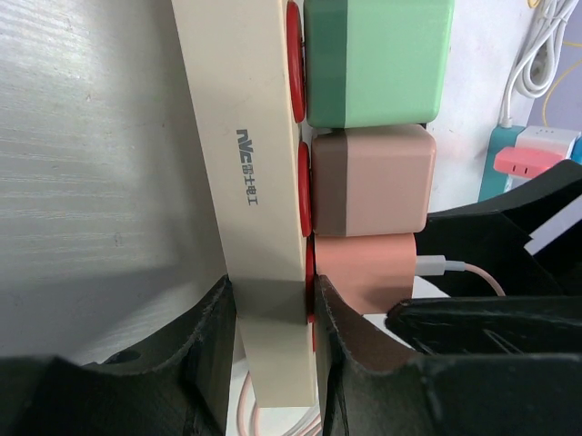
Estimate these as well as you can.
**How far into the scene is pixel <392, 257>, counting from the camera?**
14.5 cm

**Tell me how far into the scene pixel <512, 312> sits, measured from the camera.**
13.0 cm

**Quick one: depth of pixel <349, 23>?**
10.4 cm

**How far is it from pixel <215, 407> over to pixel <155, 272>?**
6.4 cm

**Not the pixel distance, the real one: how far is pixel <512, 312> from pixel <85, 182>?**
15.5 cm

